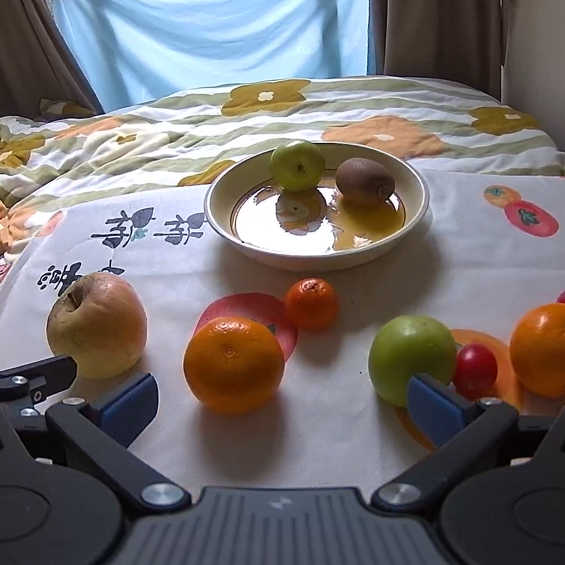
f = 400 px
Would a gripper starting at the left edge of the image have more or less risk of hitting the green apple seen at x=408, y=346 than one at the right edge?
less

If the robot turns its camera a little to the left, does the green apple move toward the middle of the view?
no

